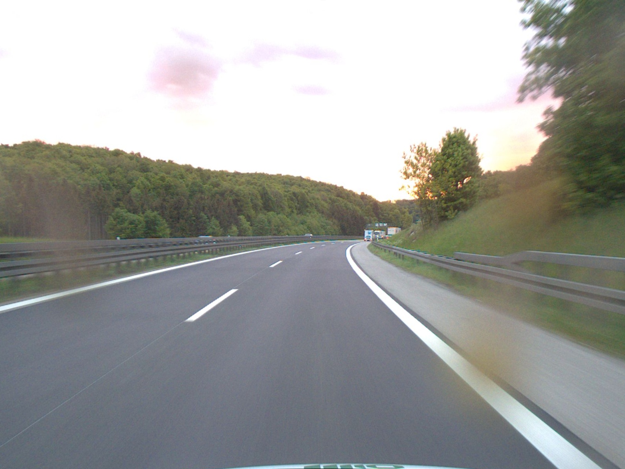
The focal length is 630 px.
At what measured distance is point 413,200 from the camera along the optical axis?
200 ft

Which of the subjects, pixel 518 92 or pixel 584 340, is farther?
pixel 518 92

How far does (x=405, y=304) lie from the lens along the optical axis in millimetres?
14207

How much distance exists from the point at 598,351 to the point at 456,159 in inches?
1995

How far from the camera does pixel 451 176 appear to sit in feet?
189

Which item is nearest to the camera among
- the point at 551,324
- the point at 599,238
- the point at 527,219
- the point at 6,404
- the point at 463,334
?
the point at 6,404

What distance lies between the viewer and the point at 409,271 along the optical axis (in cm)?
2708

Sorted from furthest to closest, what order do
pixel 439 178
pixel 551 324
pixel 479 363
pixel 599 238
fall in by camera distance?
pixel 439 178, pixel 599 238, pixel 551 324, pixel 479 363

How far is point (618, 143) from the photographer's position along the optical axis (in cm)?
2231

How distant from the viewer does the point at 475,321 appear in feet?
37.6

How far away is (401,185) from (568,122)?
111 feet

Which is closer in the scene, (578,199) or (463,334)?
(463,334)

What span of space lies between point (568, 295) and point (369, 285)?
9569 mm

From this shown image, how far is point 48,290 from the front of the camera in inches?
626

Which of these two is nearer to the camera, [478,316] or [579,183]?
[478,316]

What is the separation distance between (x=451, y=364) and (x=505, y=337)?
238cm

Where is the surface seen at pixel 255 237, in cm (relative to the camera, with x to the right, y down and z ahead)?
(-549, 29, 6122)

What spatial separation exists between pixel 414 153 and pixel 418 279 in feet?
118

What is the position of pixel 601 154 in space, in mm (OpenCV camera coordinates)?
(10827, -2870, 23462)

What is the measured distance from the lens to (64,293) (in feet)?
50.3

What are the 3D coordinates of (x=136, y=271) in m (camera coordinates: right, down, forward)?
(-6.77, 1.34, 24.43)

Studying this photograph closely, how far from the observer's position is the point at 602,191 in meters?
23.0

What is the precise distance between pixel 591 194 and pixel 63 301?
62.2ft
